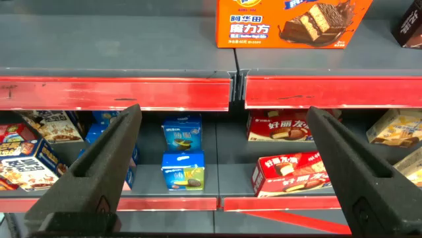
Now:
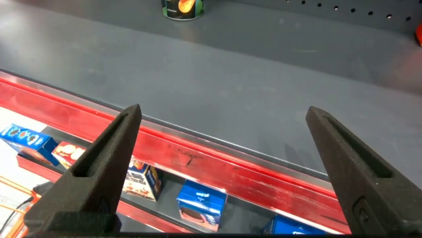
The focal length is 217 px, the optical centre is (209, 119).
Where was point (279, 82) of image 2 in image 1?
[89, 26]
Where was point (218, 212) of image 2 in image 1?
hidden
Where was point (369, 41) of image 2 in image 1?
out of view
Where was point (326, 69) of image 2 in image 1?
[131, 11]
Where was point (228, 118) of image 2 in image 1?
[39, 55]
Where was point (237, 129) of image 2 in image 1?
[45, 59]
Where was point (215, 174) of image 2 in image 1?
[34, 96]
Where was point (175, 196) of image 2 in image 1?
hidden
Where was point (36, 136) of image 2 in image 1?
out of view
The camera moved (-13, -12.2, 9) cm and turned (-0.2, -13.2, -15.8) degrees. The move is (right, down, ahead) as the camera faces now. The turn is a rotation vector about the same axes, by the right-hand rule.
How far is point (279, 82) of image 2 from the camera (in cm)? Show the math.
Match in image 1: (89, 26)
Lens distortion: small
Without the rotation = (89, 26) rotated by (0.2, 13.2, 15.8) degrees = (174, 12)
Disparity in x = 174 − 279 = -105 px
Pixels from centre = 174 − 209 = -35 px
Depth = (focal length × move right − pixels from centre × move ahead) ÷ disparity = (217 × (-13) − (-35) × 9) ÷ (-105) = (-2821 − (-315)) ÷ (-105) = -2506 ÷ (-105) = 23.9 cm
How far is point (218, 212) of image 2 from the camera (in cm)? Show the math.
Match in image 1: hidden, so can't triangulate
Depth by eye ≈ 41.1 cm
